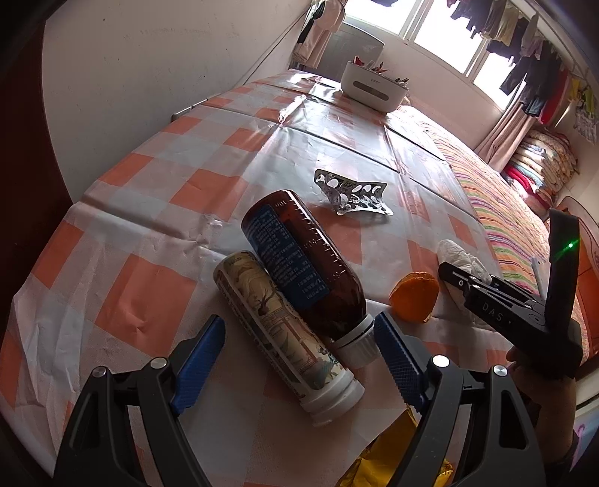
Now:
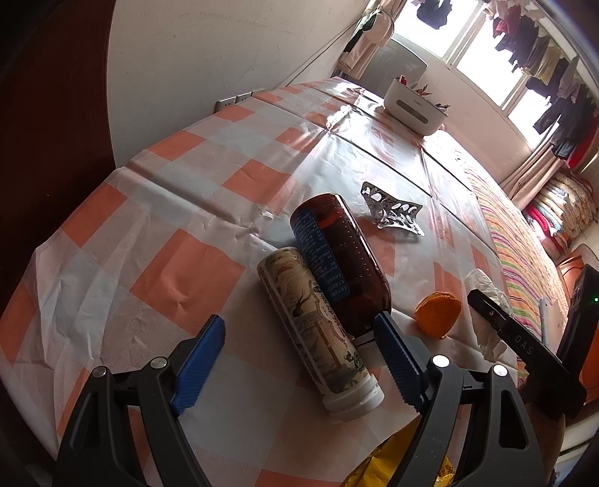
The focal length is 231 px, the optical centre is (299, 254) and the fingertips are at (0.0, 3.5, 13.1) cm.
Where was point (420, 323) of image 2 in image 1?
[396, 309]
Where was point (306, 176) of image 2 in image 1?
[257, 175]
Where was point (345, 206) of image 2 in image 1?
[297, 200]
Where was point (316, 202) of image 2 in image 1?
[267, 201]
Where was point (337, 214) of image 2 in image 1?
[290, 209]
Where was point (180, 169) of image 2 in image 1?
[130, 193]
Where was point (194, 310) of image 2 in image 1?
[152, 333]
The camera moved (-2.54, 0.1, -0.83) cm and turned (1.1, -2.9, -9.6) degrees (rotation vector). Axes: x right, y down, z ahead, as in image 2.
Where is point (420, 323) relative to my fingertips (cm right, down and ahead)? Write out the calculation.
Same point in image 1: (396, 309)
Lens distortion: too large to triangulate
Depth ≈ 16.2 cm
Right of the camera ≈ 9.8 cm
Down from the camera ≈ 5.5 cm
Offset = (right, down, depth) - fingertips = (9.8, 5.5, 16.2) - (0.0, 3.5, 13.1) = (9.8, 2.0, 3.1) cm
Between the fingers? no
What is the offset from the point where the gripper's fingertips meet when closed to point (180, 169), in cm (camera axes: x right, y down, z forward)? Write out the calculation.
Same point in image 1: (130, 193)
Lens distortion: too large to triangulate
Depth ≈ 17.2 cm
Right of the camera ≈ -10.4 cm
Down from the camera ≈ -7.5 cm
Offset = (right, down, depth) - fingertips = (-10.4, -7.5, 17.2) - (0.0, 3.5, 13.1) = (-10.4, -11.0, 4.1) cm
Between the fingers? no
